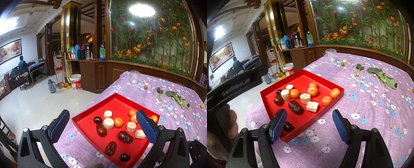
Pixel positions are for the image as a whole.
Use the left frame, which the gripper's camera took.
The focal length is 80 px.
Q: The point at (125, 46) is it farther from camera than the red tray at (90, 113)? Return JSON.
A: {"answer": true}
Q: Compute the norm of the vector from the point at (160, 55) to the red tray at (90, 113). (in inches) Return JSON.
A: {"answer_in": 57.4}
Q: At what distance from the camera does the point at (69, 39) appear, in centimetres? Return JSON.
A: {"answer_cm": 160.7}
